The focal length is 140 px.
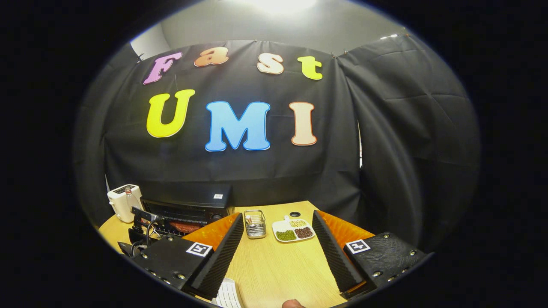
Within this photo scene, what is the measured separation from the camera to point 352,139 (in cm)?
77.3

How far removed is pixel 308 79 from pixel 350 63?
456 mm

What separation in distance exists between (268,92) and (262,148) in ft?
1.152

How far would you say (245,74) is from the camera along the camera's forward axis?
63.5cm

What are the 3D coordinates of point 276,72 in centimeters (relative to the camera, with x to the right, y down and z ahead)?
(0.7, -57.6, 67.9)

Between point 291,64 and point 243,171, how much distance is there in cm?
82.0

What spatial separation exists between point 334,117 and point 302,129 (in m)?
0.248

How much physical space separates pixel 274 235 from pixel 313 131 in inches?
24.55

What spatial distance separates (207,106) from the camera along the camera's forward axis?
0.603 m

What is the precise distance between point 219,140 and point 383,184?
0.940 metres

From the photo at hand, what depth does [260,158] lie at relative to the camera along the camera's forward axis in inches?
27.29

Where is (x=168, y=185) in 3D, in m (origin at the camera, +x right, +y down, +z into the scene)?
(-0.459, 0.136, 0.451)

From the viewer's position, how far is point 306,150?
74.7cm

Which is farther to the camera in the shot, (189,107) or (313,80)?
(313,80)

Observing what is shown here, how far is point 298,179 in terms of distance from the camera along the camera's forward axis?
2.436 feet

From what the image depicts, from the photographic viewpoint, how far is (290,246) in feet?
1.186

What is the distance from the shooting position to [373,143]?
2.171 ft

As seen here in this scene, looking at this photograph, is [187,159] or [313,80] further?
[313,80]

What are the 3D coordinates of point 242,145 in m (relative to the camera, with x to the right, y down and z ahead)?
(-0.165, -0.068, 0.669)

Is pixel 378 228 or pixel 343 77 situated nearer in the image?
pixel 378 228

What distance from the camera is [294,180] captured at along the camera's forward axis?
73.7cm
